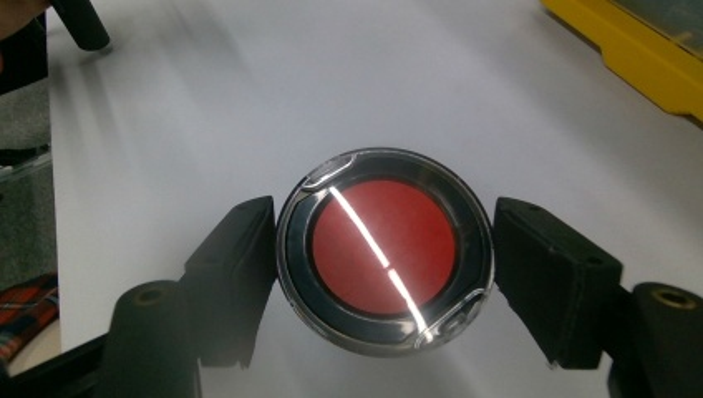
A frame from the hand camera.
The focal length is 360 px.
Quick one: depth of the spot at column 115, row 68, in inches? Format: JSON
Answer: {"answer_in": 11.1}
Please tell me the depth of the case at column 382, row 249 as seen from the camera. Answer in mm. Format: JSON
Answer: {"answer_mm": 87}
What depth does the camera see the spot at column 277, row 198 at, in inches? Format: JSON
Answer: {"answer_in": 8.2}
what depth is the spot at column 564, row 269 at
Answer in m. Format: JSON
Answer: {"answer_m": 0.069}
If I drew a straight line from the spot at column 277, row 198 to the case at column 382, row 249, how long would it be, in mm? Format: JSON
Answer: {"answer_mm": 133}
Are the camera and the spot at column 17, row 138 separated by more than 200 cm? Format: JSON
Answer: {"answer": false}
